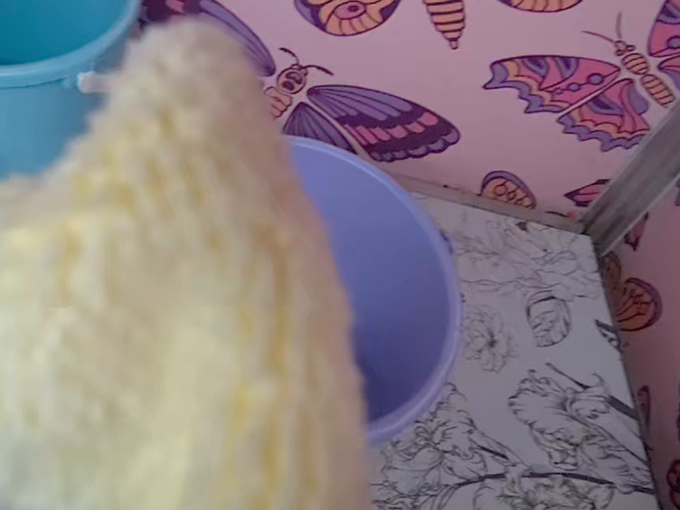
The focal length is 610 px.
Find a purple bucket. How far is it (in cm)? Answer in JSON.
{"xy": [385, 240], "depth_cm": 44.4}
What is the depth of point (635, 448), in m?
0.538
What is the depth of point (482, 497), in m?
0.487
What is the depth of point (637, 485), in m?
0.516
